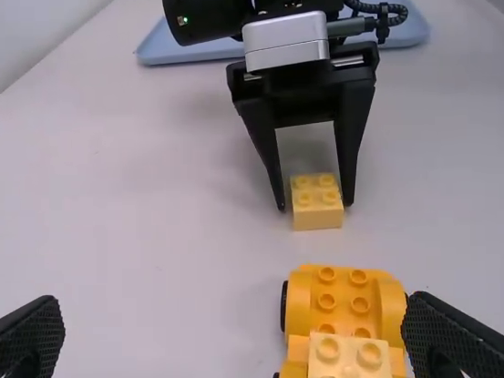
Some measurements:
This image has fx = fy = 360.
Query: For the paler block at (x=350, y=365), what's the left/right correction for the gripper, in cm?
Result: 4.6 right
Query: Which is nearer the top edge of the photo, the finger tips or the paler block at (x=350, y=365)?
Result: the finger tips
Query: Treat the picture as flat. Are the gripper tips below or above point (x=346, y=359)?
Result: above
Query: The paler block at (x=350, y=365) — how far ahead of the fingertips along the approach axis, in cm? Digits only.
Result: 2.4
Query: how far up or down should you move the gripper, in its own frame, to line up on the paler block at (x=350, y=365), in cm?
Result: 5.3 down
